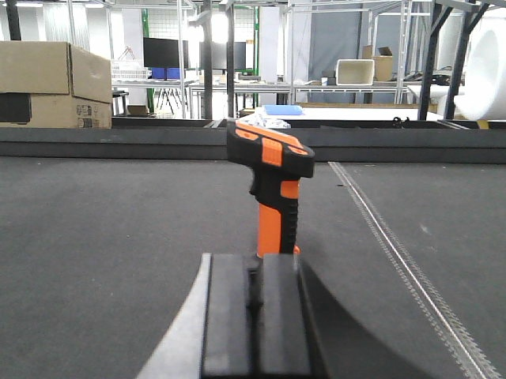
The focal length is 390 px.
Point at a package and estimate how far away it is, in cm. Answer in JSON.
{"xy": [55, 84], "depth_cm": 100.4}
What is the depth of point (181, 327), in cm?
8.7
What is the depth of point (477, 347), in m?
0.350
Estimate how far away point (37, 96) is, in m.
1.023
